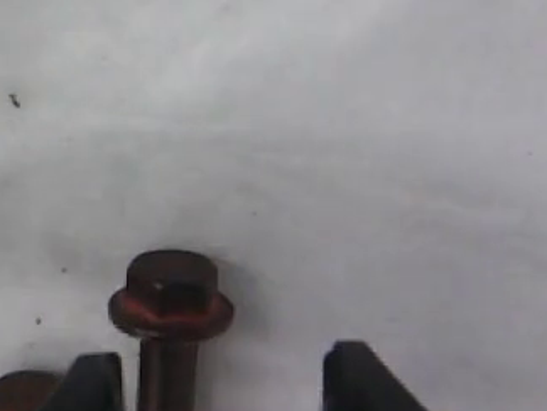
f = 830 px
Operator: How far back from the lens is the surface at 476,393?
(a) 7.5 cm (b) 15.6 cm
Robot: b
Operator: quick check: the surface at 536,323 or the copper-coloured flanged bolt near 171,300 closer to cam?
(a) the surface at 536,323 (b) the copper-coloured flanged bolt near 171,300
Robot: b
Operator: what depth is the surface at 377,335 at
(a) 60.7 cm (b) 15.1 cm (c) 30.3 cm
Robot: b
